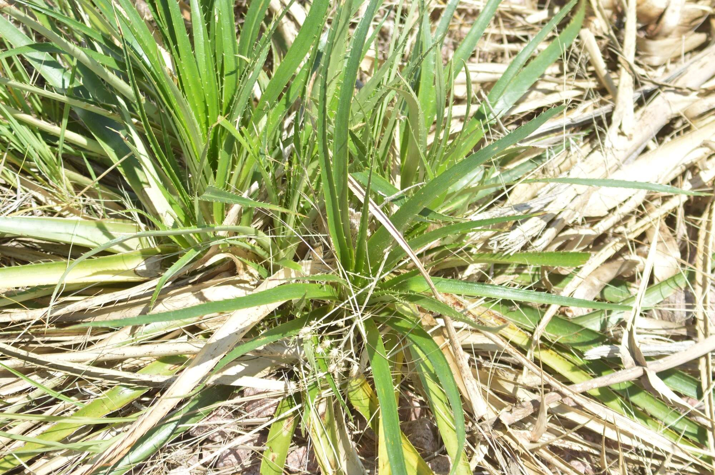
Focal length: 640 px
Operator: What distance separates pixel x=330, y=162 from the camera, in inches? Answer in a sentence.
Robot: Pixel x=330, y=162 lies at roughly 21.1in from the camera.
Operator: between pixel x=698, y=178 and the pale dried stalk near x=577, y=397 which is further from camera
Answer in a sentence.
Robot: Ranking pixel x=698, y=178 and the pale dried stalk near x=577, y=397 by depth, the farther comes out as pixel x=698, y=178.
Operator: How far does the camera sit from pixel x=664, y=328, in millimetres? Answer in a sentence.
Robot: Seen from the camera, pixel x=664, y=328 lies at a depth of 707mm.
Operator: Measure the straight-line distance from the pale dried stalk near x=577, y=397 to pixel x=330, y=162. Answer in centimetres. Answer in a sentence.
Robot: In the real scene, the pale dried stalk near x=577, y=397 and pixel x=330, y=162 are separated by 31.6cm, point to point.
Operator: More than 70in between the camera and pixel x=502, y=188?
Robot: No.
